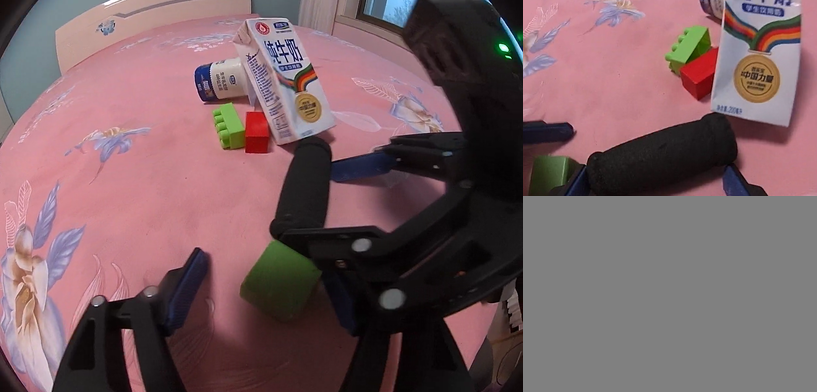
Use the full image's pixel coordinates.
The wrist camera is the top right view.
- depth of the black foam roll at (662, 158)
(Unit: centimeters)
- about 10.0 cm
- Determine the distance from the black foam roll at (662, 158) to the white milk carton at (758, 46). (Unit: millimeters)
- about 78 mm
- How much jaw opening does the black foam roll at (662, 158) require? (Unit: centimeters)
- about 3.0 cm
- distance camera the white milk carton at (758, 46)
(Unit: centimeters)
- about 9.1 cm
